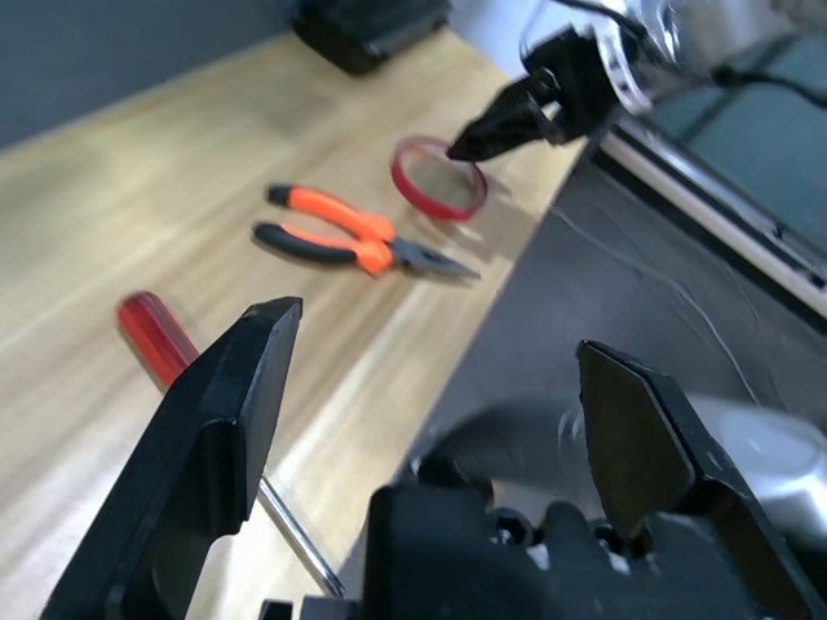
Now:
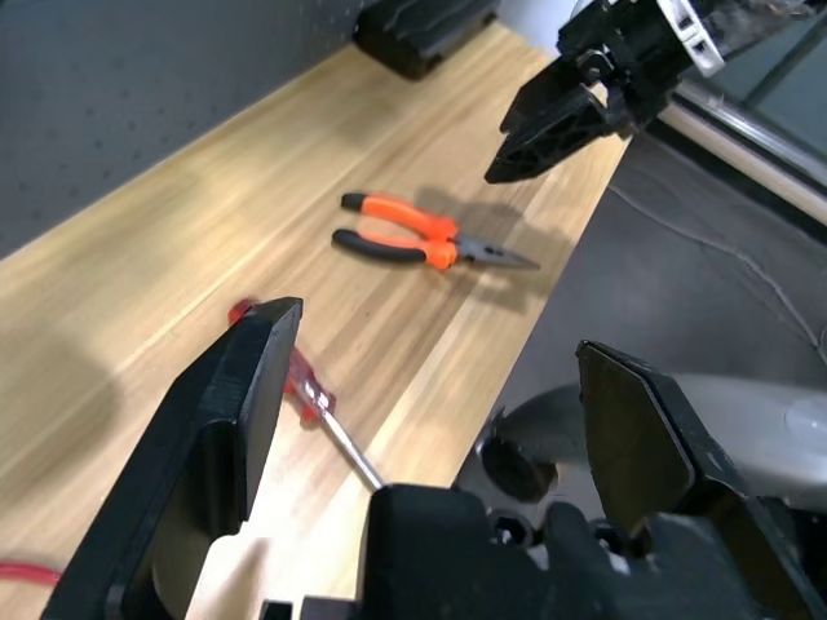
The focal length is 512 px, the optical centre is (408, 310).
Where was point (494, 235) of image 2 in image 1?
[433, 241]
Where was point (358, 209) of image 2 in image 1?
[285, 203]
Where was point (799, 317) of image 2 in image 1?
[725, 345]
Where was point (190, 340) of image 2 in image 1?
[67, 338]
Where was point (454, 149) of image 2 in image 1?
[395, 149]
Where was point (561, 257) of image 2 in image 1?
[503, 269]
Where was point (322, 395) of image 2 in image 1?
hidden
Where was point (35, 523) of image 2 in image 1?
out of view
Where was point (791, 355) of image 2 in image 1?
[718, 382]
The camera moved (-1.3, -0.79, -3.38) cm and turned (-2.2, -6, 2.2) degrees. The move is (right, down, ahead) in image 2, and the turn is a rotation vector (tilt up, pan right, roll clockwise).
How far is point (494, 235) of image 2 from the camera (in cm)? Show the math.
Same point in image 1: (433, 241)
Lens distortion: small
With the camera's turn undone = (433, 241) rotated by (2.2, 6, -2.2) degrees = (484, 218)
Disparity in y = 218 - 235 = -17 px
Pixels from centre = 218 - 310 = -92 px
Depth = (focal length · move down - pixels from centre · move ahead) / disparity = (512 · (-0.79) - (-92) · (-3.38)) / (-17) = (-404.48 - 310.96) / (-17) = -715.44 / (-17) = 42.1 cm
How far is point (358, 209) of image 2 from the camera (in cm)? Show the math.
Same point in image 1: (285, 203)
Lens distortion: small
With the camera's turn undone = (285, 203) rotated by (2.2, 6, -2.2) degrees = (335, 188)
Disparity in x = 335 - 358 = -23 px
Pixels from centre = 335 - 408 = -73 px
Depth = (focal length · move right - pixels from centre · move ahead) / disparity = (512 · (-1.3) - (-73) · (-3.38)) / (-23) = (-665.6 - 246.74) / (-23) = -912.34 / (-23) = 39.7 cm
